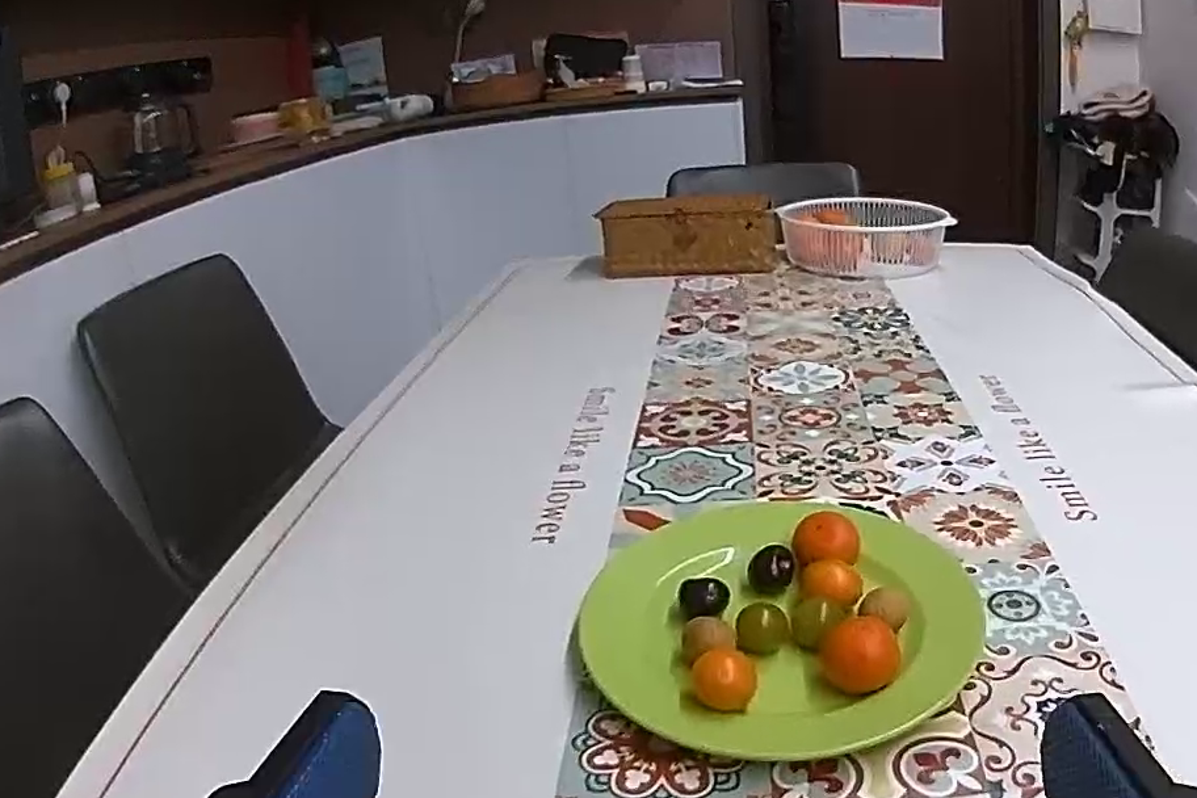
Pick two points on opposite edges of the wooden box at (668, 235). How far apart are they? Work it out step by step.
True size ~ 24.8 cm
Opposite edges: (603, 238), (774, 232)
Size in the image = sqrt((774 - 603)**2 + (238 - 232)**2) = 171 px
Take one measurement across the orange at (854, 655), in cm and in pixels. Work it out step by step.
True size ~ 3.9 cm
Opposite edges: (821, 665), (898, 644)
Size in the image = sqrt((898 - 821)**2 + (665 - 644)**2) = 80 px
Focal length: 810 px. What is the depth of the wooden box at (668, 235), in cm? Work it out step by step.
Depth = focal length * true size / size in the image = 810 * 24.8 / 171 = 117.5 cm
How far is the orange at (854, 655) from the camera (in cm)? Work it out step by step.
Depth = focal length * true size / size in the image = 810 * 3.9 / 80 = 39.5 cm
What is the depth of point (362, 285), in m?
1.70
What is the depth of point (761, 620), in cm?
41.4
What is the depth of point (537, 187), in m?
2.02
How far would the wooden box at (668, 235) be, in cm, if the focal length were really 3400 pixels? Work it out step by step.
Depth = focal length * true size / size in the image = 3400 * 24.8 / 171 = 493.1 cm
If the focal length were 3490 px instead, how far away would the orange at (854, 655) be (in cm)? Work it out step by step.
Depth = focal length * true size / size in the image = 3490 * 3.9 / 80 = 170.1 cm
